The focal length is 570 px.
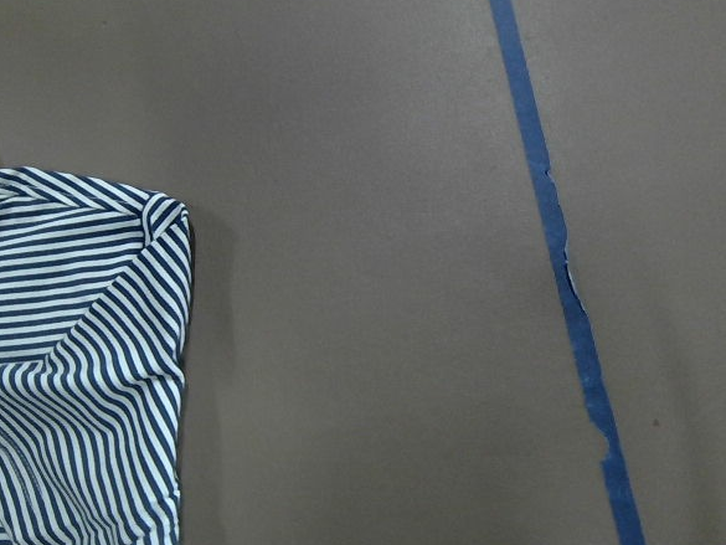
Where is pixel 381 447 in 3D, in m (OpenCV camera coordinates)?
(0.009, 0.080, 0.263)

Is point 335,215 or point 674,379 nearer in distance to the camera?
point 674,379

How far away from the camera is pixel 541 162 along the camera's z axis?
0.273m

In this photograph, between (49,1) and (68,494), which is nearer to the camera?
(68,494)

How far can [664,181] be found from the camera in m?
0.262

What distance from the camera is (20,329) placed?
30.3cm

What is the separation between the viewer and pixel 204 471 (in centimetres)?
27.7

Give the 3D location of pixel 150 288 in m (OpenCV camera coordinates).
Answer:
(-0.105, 0.008, 0.283)

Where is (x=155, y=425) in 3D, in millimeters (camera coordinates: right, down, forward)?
(-99, 73, 272)

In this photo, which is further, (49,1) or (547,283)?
(49,1)

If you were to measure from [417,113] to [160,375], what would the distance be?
18.1 cm

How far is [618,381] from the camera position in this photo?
0.251 metres

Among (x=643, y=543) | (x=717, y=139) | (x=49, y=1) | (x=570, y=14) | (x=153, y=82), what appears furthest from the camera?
(x=49, y=1)

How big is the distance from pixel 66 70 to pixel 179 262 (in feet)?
0.478

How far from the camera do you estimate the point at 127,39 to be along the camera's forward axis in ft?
1.071

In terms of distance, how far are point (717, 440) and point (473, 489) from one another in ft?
0.339

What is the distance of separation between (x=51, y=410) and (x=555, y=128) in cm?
28.0

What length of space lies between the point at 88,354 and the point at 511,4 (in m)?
0.276

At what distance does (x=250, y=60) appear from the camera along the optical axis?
0.310 m

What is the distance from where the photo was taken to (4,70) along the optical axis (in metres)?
0.338

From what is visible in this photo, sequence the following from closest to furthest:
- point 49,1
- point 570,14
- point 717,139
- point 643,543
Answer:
point 643,543, point 717,139, point 570,14, point 49,1

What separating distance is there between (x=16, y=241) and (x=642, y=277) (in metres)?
0.319

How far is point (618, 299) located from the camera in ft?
0.841
